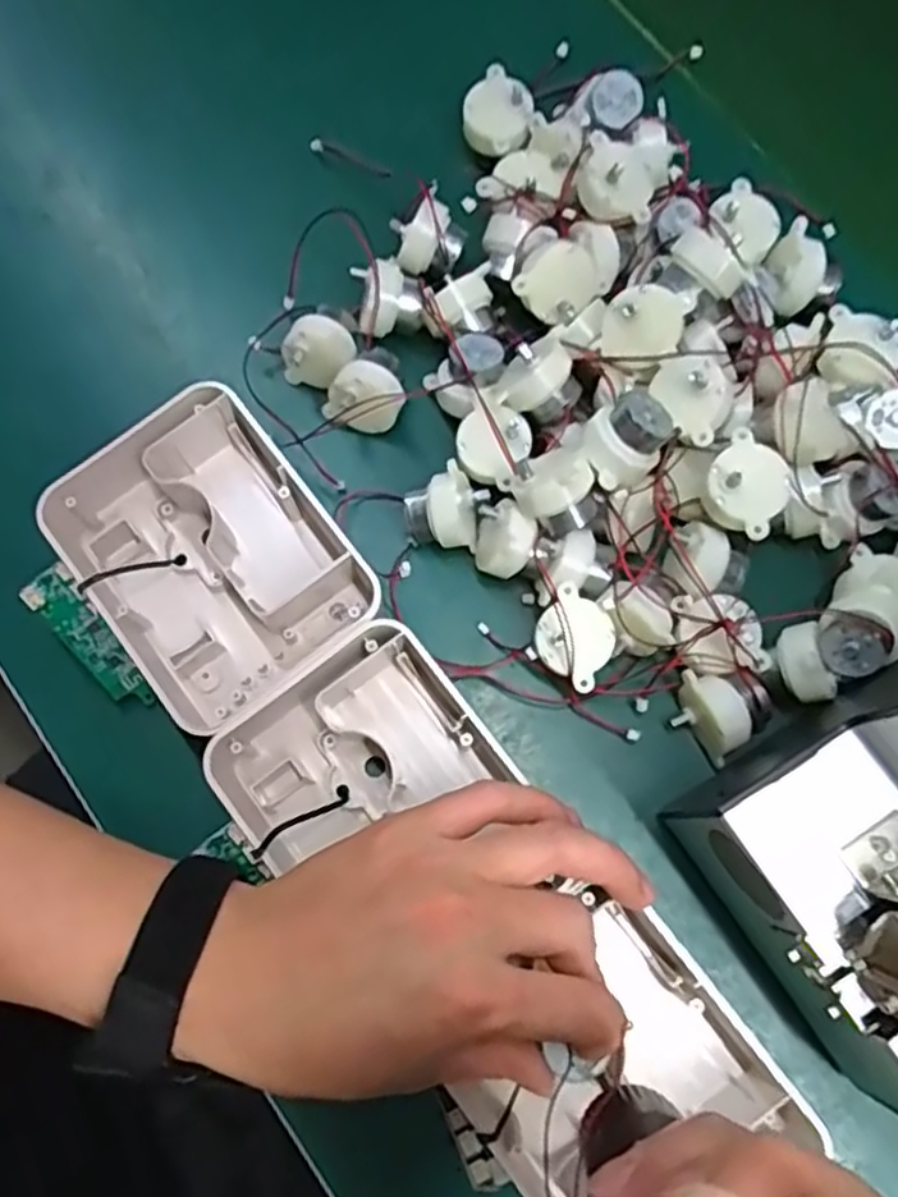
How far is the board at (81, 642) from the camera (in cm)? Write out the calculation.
Edge pixels: (43, 570), (149, 707)
True size ≈ 7.3 cm
Size in the image = √((149 - 43)² + (707 - 570)²) = 173 px
Focal length ≈ 840 px
Depth = focal length · true size / size in the image = 840 · 7.3 / 173 = 35.4 cm
